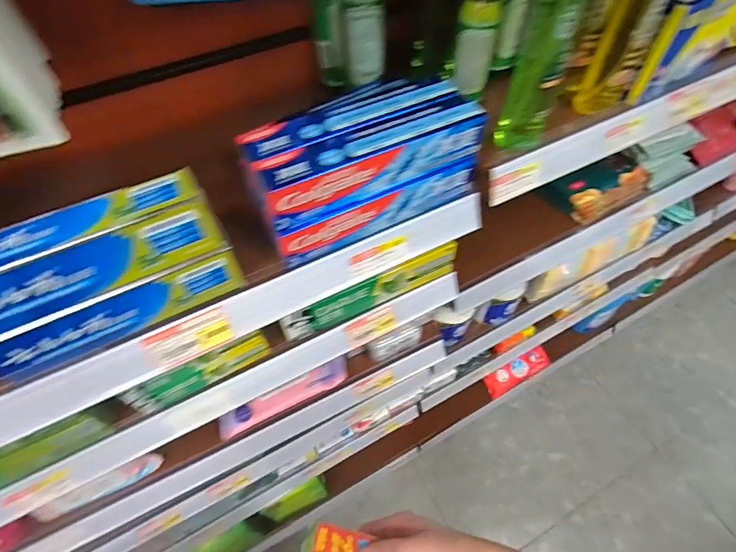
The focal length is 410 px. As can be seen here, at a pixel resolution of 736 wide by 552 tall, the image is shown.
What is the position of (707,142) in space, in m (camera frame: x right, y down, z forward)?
(0.655, -0.257, 0.791)

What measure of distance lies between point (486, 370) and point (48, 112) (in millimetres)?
1168

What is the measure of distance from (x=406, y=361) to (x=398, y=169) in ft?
1.359

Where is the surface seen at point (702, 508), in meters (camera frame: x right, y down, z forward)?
(1.265, 0.879, 1.541)

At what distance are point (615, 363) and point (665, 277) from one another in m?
0.413

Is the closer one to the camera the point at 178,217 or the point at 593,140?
the point at 178,217

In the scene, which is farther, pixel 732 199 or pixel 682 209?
pixel 732 199

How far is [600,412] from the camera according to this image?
1.696m

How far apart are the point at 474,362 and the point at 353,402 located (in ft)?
1.823

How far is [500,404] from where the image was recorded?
5.217 feet

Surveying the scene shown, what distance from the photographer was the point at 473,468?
5.121 ft

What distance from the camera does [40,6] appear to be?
0.354m

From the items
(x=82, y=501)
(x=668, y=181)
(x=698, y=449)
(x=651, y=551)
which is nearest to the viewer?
(x=82, y=501)

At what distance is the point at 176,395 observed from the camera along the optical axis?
460 mm

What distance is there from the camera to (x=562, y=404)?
5.547ft

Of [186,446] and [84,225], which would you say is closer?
[84,225]

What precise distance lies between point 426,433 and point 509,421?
0.410 m

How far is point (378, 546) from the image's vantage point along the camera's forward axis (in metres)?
0.381

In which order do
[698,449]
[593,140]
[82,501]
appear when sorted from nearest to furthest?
[593,140] < [82,501] < [698,449]

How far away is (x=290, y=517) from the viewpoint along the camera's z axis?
50.92 inches

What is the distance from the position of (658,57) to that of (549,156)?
15.0cm

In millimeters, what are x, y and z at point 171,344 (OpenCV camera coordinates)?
(-172, 60, 356)

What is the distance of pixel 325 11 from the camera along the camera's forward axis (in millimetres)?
462
